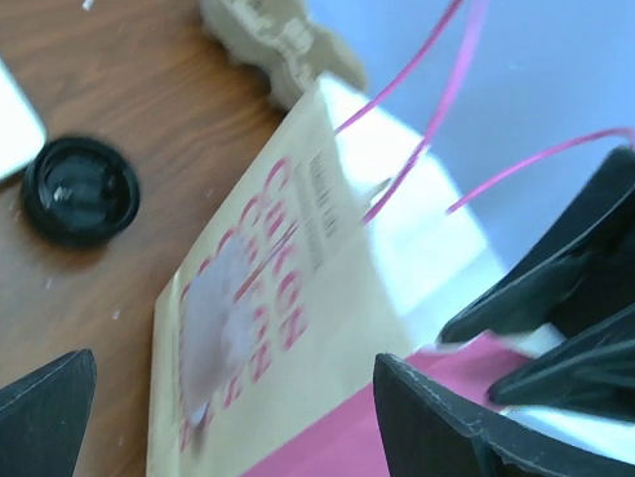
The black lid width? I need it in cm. 9.2
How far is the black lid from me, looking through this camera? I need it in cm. 42.1
